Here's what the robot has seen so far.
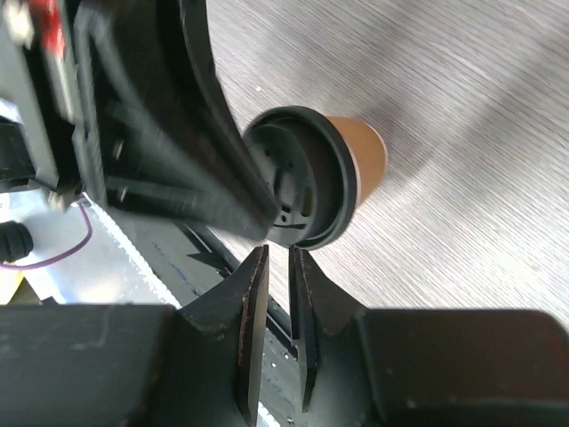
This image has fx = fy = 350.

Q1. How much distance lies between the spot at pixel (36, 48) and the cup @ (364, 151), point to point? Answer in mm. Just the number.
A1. 167

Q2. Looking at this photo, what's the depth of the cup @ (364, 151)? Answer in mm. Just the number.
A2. 216

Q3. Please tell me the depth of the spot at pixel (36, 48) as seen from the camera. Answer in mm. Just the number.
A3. 107

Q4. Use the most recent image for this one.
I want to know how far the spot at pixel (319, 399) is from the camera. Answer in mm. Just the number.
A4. 66

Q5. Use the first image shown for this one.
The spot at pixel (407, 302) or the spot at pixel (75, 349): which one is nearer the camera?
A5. spot at pixel (75, 349)

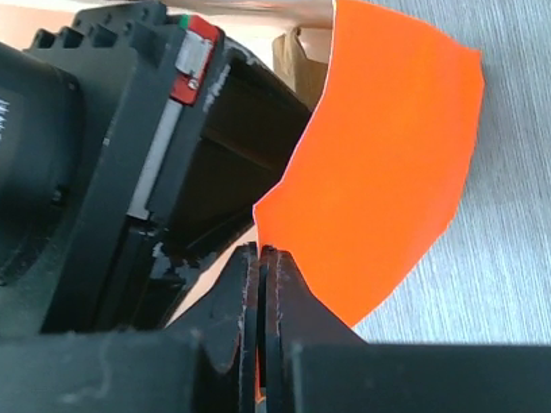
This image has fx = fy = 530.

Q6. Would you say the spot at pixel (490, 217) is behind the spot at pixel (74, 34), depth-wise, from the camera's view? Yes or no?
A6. yes

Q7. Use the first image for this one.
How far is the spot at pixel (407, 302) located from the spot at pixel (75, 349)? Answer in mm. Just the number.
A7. 295

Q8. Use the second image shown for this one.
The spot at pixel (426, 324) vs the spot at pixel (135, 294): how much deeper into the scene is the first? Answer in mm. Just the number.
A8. 279

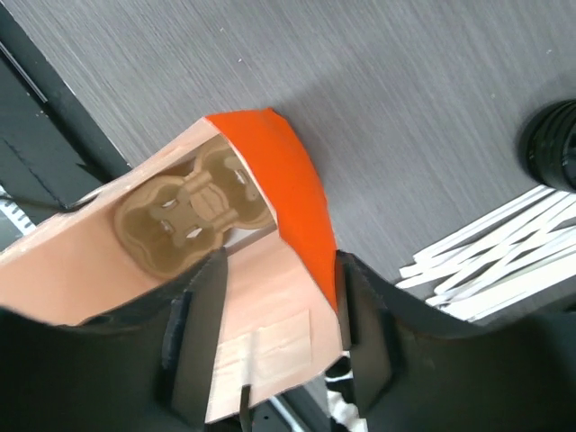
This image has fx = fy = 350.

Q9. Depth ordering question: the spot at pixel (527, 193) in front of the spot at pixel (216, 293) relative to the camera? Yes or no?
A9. no

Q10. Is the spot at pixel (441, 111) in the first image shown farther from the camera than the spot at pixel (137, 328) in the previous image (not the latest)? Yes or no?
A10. yes

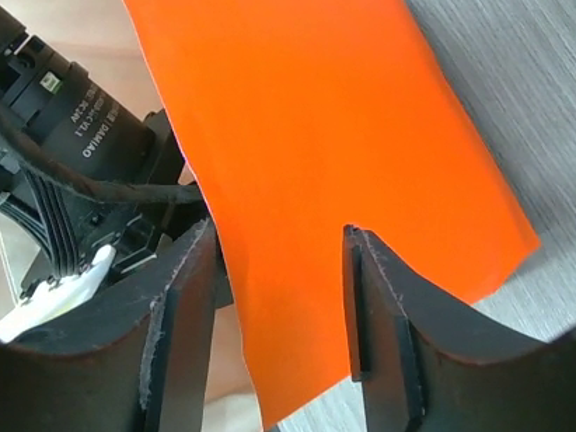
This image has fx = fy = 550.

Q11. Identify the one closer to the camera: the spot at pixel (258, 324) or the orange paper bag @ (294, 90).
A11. spot at pixel (258, 324)

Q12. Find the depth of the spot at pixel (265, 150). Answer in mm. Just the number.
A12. 183

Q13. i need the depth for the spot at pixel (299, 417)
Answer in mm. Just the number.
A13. 458

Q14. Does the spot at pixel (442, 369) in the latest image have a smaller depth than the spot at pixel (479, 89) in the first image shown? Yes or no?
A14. yes

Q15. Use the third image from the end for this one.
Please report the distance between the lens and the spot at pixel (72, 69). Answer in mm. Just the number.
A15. 133

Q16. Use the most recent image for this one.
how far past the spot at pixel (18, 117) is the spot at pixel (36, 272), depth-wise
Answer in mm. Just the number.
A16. 45

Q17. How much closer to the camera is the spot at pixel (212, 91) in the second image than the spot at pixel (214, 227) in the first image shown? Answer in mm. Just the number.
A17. 58

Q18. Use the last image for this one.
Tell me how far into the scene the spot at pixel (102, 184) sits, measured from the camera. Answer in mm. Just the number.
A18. 180

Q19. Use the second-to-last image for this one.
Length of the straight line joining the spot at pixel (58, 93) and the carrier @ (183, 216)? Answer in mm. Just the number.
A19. 202

